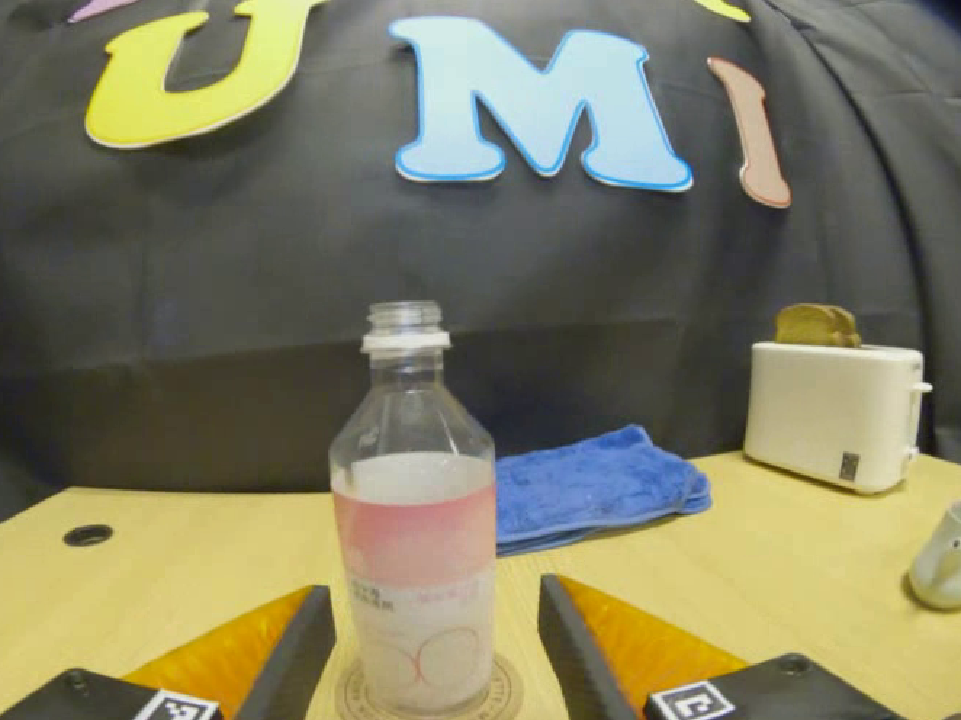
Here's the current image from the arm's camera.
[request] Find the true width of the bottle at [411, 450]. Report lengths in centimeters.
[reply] 5.8
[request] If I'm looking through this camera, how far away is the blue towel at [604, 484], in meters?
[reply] 0.425
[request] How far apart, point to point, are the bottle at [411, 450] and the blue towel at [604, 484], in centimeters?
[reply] 33.9
